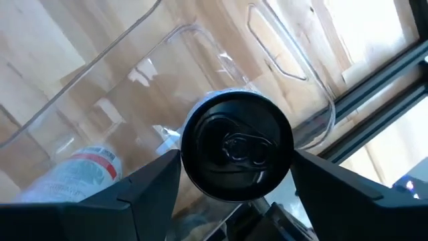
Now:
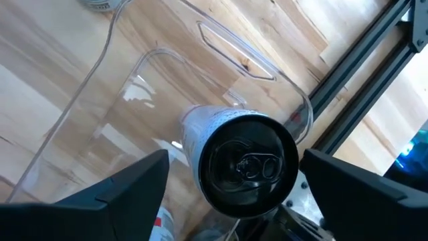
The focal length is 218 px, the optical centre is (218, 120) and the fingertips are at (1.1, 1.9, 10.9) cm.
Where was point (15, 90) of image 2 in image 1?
[45, 28]
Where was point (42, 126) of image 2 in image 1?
[60, 70]
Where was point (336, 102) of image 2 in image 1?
[345, 121]
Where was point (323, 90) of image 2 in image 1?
[338, 107]
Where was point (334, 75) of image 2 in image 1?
[351, 95]
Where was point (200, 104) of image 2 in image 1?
[218, 89]
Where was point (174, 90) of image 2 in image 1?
[197, 69]
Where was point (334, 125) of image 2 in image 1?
[339, 143]
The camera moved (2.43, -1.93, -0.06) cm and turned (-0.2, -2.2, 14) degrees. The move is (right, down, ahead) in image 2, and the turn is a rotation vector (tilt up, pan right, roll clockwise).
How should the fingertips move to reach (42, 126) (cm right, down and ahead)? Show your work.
Same point in image 1: (60, 70)
Lens distortion: small
With the camera's turn undone = (60, 70) rotated by (0.2, 2.2, -14) degrees = (65, 108)
Shift in x = 65 - 42 = 23 px
Pixels from centre = 65 - 218 = -153 px
Depth = (focal length * move right - pixels from centre * move ahead) / shift = (218 * 2.43 - (-153) * (-0.06)) / 23 = (529.74 - 9.18) / 23 = 520.56 / 23 = 22.6 cm
Right of the camera ≈ -18.5 cm
Down from the camera ≈ 0.6 cm
Offset = (right, down, depth) - fingertips = (-18.5, 0.6, 22.6) - (1.1, 1.9, 10.9) = (-19.6, -1.3, 11.7) cm
If I closed now, would that point be between the fingertips? no
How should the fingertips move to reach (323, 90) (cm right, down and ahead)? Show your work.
Same point in image 1: (338, 107)
Lens distortion: small
With the camera's turn undone = (338, 107) rotated by (0.2, 2.2, -14) degrees = (342, 76)
Shift in x = 342 - 323 = 19 px
Pixels from centre = 342 - 218 = 124 px
Depth = (focal length * move right - pixels from centre * move ahead) / shift = (218 * 2.43 - 124 * (-0.06)) / 19 = (529.74 - (-7.44)) / 19 = 537.18 / 19 = 28.3 cm
Right of the camera ≈ 13.8 cm
Down from the camera ≈ -3.9 cm
Offset = (right, down, depth) - fingertips = (13.8, -3.9, 28.3) - (1.1, 1.9, 10.9) = (12.7, -5.8, 17.4) cm
If I closed now, would that point be between the fingertips? no
